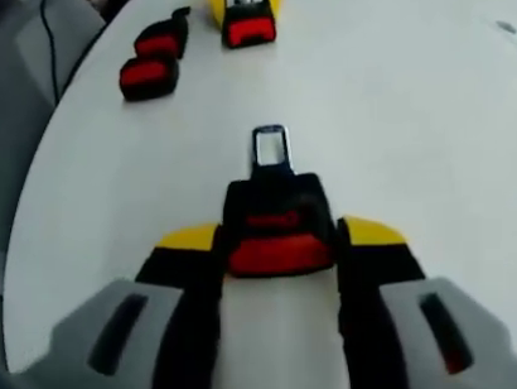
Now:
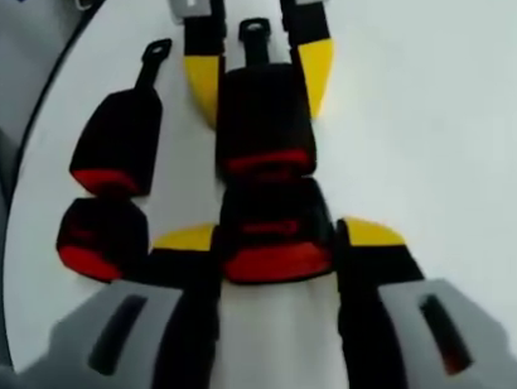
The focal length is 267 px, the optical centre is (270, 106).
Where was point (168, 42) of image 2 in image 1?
[187, 8]
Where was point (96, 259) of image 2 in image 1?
[152, 66]
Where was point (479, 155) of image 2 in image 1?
[383, 37]
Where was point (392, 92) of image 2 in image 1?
[324, 16]
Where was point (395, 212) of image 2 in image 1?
[323, 54]
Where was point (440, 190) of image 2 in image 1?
[353, 47]
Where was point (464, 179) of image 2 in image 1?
[371, 44]
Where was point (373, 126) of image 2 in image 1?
[311, 27]
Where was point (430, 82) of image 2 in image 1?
[351, 12]
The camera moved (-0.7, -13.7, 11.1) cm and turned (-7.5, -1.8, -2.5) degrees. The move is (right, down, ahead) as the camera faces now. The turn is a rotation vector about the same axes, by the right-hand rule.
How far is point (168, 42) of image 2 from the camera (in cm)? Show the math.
Same point in image 1: (187, 8)
Lens distortion: too large to triangulate
Estimated depth ≈ 23.0 cm
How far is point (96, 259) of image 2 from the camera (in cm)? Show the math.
Same point in image 1: (152, 66)
Lens distortion: too large to triangulate
Estimated depth ≈ 9.1 cm
